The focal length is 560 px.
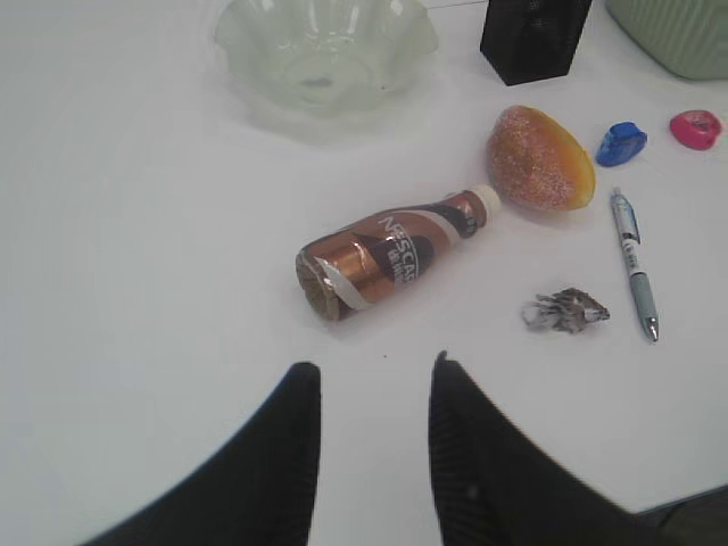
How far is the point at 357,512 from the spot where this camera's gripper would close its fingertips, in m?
0.242

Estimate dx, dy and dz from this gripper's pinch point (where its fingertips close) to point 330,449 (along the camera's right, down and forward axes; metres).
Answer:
(-0.024, 0.091, 0.233)

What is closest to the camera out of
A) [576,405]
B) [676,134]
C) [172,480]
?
[172,480]

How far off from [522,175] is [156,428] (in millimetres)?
328

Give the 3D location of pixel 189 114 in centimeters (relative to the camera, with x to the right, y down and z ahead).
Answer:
(-17.5, -14.0, 56.3)

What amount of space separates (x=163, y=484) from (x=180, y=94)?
39.4 centimetres

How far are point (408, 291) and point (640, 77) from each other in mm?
382

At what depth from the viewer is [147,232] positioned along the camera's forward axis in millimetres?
465

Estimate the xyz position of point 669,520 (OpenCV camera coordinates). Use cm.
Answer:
(18.2, 15.9, 33.6)

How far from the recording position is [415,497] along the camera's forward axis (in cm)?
33.6

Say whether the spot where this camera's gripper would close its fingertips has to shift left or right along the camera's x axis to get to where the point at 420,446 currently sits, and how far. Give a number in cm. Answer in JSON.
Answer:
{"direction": "right", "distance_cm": 3.3}

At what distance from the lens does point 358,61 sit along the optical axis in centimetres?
61.5

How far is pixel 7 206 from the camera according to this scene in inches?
19.08

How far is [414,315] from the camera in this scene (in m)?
0.415

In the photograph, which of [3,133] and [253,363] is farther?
[3,133]

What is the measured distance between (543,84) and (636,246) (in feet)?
0.752

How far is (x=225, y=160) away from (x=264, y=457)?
1.537 feet

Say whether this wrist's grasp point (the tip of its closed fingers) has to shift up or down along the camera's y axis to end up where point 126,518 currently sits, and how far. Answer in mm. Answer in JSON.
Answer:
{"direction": "down", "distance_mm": 122}

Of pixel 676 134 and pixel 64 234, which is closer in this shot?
pixel 64 234

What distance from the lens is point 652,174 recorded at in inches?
20.09

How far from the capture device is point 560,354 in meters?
0.396

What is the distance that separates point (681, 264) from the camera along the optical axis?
44.8 centimetres

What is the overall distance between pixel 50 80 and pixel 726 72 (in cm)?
70.9

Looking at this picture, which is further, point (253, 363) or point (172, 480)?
point (253, 363)

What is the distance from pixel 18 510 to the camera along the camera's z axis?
0.332 meters

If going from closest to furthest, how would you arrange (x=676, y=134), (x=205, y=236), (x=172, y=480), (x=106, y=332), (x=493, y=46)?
(x=172, y=480) < (x=106, y=332) < (x=205, y=236) < (x=676, y=134) < (x=493, y=46)

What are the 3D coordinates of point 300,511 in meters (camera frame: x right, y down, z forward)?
(-0.011, 0.043, 0.094)
